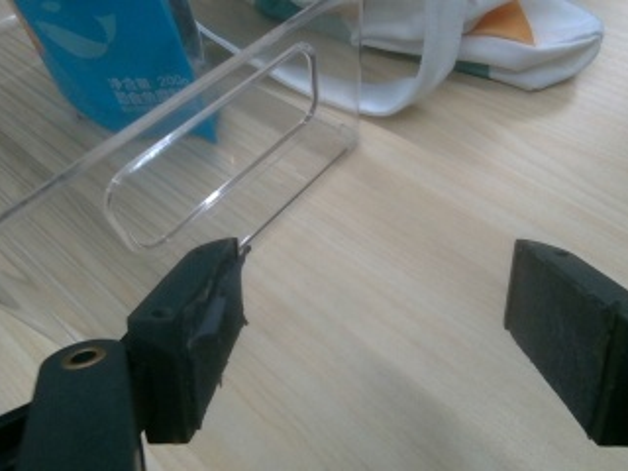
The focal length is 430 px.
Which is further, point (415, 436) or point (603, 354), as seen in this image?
point (415, 436)

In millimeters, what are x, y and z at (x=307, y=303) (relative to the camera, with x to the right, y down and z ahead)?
(-2, 26, 166)

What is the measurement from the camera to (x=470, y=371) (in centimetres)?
14.6

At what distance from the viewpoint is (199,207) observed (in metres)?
0.197

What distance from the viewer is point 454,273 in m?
0.168

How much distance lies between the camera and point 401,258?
0.174 metres

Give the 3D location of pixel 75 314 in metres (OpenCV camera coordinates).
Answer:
(-0.094, 0.031, 0.172)

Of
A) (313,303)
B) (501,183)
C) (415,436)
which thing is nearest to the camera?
(415,436)

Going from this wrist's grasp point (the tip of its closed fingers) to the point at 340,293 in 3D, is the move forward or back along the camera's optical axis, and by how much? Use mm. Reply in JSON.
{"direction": "forward", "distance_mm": 56}

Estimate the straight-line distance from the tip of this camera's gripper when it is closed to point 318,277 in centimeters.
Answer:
6.2

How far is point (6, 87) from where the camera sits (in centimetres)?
26.4

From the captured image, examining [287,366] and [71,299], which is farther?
[71,299]

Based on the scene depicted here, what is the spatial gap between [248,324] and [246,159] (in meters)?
0.085

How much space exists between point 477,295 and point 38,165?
0.220 m

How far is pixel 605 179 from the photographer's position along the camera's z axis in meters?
0.189

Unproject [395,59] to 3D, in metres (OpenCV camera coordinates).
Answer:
(0.048, -0.104, 0.249)

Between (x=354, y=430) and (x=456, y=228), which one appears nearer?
(x=354, y=430)

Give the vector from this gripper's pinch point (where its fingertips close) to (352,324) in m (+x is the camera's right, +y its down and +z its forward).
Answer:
(0.000, 0.027, 0.048)

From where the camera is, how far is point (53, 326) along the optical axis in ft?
0.558

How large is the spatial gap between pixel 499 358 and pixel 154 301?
0.407 ft

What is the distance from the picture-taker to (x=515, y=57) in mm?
222

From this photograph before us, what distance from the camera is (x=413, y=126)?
21.8cm

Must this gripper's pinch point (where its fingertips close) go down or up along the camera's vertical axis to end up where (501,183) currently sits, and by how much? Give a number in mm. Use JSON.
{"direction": "up", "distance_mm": 31}

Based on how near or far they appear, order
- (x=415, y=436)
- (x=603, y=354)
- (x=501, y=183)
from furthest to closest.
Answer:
(x=501, y=183), (x=415, y=436), (x=603, y=354)

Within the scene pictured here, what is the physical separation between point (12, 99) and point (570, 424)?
0.320 m

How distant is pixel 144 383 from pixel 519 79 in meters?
0.240
